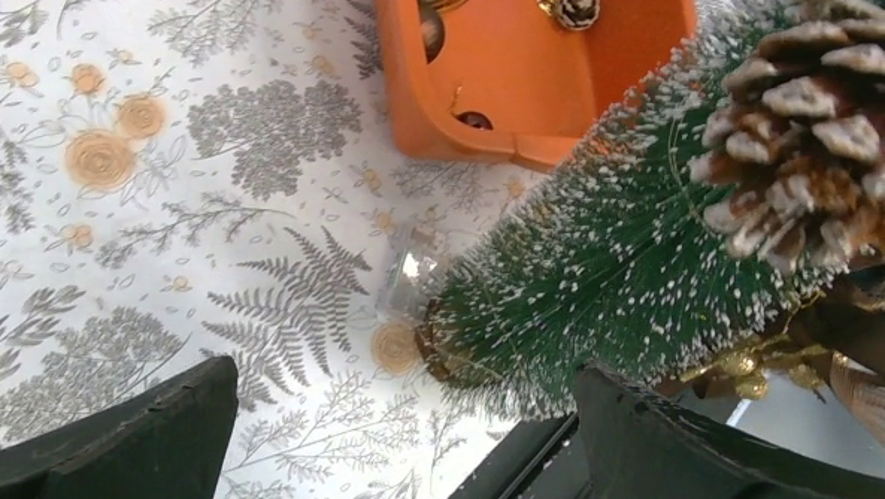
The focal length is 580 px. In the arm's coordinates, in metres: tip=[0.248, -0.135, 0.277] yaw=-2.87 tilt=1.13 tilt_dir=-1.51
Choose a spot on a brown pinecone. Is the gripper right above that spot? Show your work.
Brown pinecone: at (797, 135)
Spot straight below the gripper: (241, 402)
Error right in the picture ≈ 0.051 m
Error up in the picture ≈ 0.043 m
Picture right, in the arm's axes = (cos(yaw), sin(yaw)) = (cos(-2.87), sin(-2.87)) = (-0.963, -0.268)
Picture up, in the arm's axes = (-sin(yaw), cos(yaw)) = (0.268, -0.963)
Move = error right * picture right + error up * picture up = 0.051 * (-0.963, -0.268) + 0.043 * (0.268, -0.963) = (-0.038, -0.055) m
Target = tip + move = (0.248, -0.135) + (-0.038, -0.055) = (0.210, -0.190) m
Distance to move = sqrt((-0.038)^2 + (-0.055)^2) = 0.067 m
Lined up (within 0.02 m)? 0.067 >= 0.02, so no
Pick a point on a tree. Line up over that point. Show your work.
Tree: at (611, 269)
Spot straight below the gripper: (241, 402)
Error right in the picture ≈ 0.097 m
Error up in the picture ≈ 0.045 m
Picture right, in the arm's axes = (cos(yaw), sin(yaw)) = (cos(-2.87), sin(-2.87)) = (-0.963, -0.268)
Picture up, in the arm's axes = (-sin(yaw), cos(yaw)) = (0.268, -0.963)
Move = error right * picture right + error up * picture up = 0.097 * (-0.963, -0.268) + 0.045 * (0.268, -0.963) = (-0.081, -0.069) m
Target = tip + move = (0.248, -0.135) + (-0.081, -0.069) = (0.167, -0.204) m
Distance to move = sqrt((-0.081)^2 + (-0.069)^2) = 0.106 m
Lined up before the move (within 0.02 m)? 0.106 >= 0.02, so no
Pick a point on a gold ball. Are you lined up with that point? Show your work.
Gold ball: at (737, 365)
Spot straight below the gripper: (241, 402)
Error right in the picture ≈ 0.158 m
Error up in the picture ≈ 0.012 m
Picture right, in the arm's axes = (cos(yaw), sin(yaw)) = (cos(-2.87), sin(-2.87)) = (-0.963, -0.268)
Picture up, in the arm's axes = (-sin(yaw), cos(yaw)) = (0.268, -0.963)
Move = error right * picture right + error up * picture up = 0.158 * (-0.963, -0.268) + 0.012 * (0.268, -0.963) = (-0.149, -0.054) m
Target = tip + move = (0.248, -0.135) + (-0.149, -0.054) = (0.099, -0.189) m
Distance to move = sqrt((-0.149)^2 + (-0.054)^2) = 0.158 m
Lined up (within 0.02 m)? 0.158 >= 0.02, so no
